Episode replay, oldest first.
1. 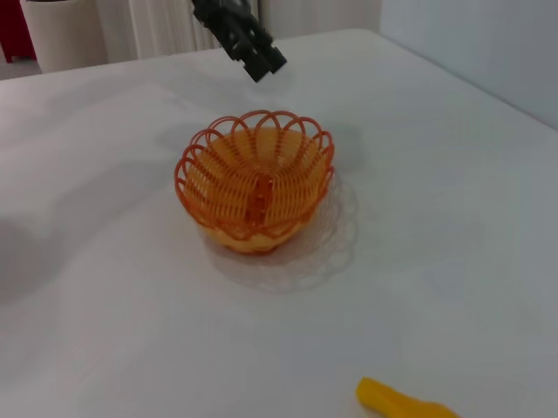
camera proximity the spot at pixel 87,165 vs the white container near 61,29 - The spot at pixel 87,165.
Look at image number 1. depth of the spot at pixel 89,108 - 636 mm.
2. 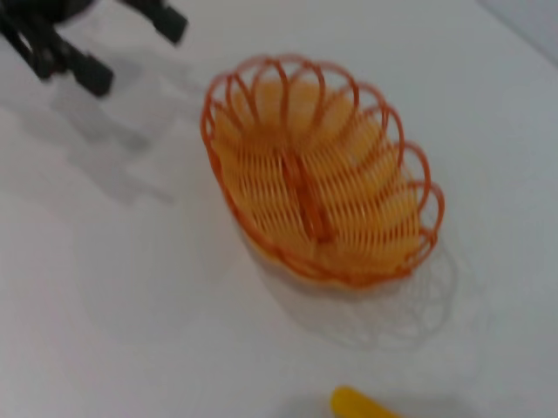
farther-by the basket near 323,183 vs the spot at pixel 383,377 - 70 mm.
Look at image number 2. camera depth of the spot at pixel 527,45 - 490 mm.
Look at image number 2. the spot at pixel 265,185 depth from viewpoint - 326 mm.
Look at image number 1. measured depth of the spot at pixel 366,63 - 734 mm.
